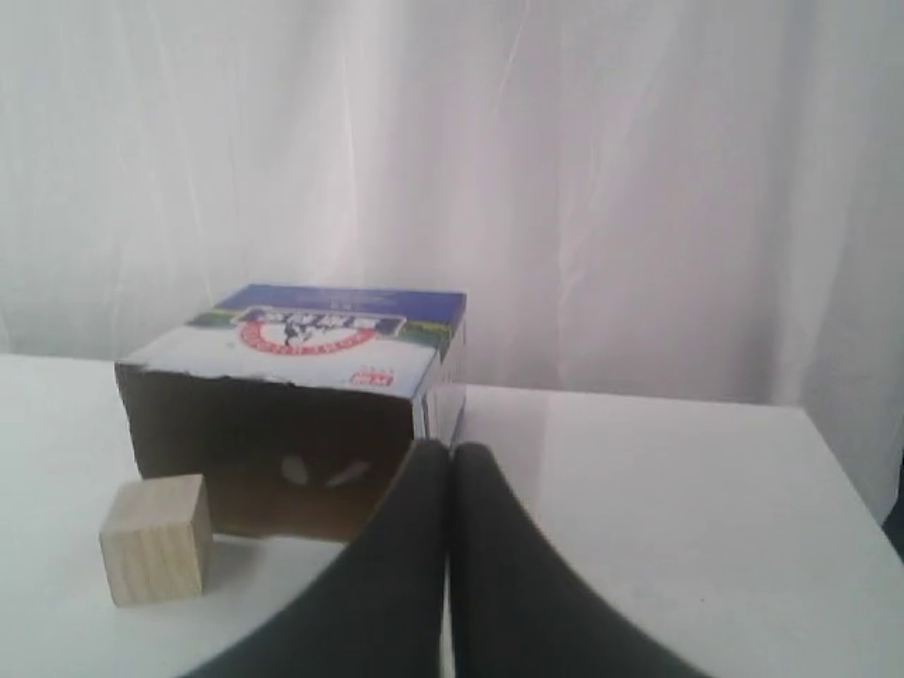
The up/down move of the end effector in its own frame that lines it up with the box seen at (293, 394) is 168 millimeters down.
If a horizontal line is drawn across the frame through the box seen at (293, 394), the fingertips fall below it.
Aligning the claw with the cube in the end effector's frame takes 197 millimeters left and 238 millimeters down.
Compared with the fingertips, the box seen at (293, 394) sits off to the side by 112 millimeters left.
